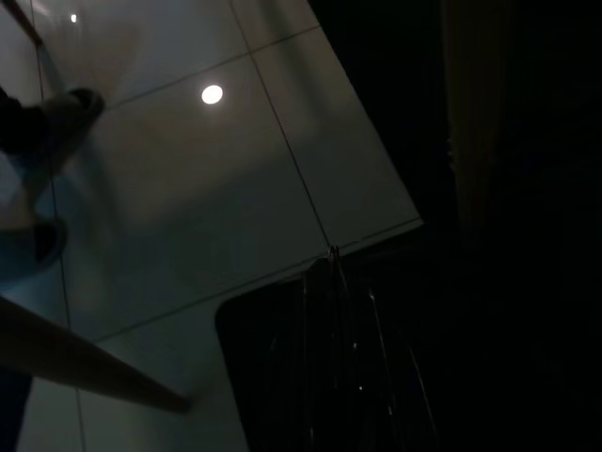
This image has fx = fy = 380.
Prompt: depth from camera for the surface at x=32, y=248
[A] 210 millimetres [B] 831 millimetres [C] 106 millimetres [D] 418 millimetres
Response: [B] 831 millimetres

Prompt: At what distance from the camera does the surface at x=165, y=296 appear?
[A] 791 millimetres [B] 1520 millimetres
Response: [A] 791 millimetres

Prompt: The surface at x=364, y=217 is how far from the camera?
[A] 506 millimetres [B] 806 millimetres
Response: [B] 806 millimetres

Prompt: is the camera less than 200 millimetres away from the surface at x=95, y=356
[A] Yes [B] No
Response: [B] No

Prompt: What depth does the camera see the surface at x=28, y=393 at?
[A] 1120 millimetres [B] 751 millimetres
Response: [B] 751 millimetres

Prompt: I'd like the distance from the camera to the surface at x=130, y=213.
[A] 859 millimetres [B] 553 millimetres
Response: [A] 859 millimetres

